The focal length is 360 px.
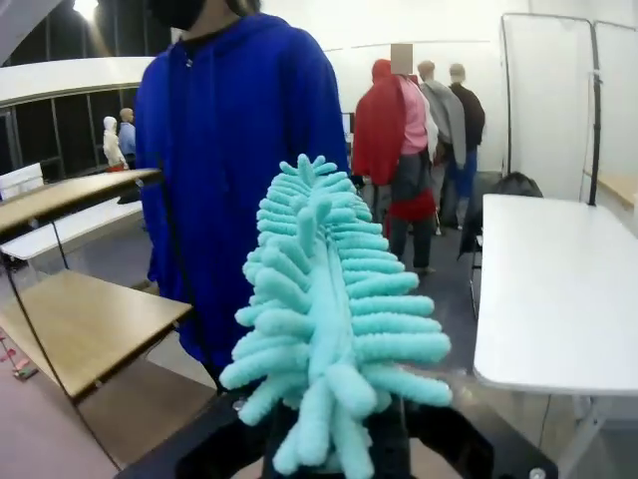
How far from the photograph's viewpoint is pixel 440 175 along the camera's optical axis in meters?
3.158

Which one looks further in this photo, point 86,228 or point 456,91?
point 456,91

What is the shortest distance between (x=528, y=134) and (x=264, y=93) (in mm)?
3231

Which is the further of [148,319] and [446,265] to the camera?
[446,265]

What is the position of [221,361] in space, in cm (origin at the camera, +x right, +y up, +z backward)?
(-20.0, -23.7, -69.7)

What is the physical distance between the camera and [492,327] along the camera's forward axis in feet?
1.953

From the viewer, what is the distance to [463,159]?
9.703ft

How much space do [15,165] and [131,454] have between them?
7412 mm

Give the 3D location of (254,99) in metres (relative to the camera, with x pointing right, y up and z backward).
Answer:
(-0.104, 0.237, -0.543)

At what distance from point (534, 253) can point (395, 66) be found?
189.3 cm

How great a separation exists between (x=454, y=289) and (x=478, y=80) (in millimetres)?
4337

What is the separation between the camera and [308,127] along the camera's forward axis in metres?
0.574

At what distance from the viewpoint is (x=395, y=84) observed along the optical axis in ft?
6.752

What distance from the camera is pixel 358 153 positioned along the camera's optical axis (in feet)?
7.188

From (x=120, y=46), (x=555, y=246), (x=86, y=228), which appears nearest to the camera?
(x=555, y=246)

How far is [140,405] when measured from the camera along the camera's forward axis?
18.98 inches

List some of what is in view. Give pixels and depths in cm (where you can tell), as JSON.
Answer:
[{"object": "duster", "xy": [325, 330]}, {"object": "blue hoodie", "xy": [238, 151], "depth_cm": 56.0}]

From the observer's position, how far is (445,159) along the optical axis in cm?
306.3
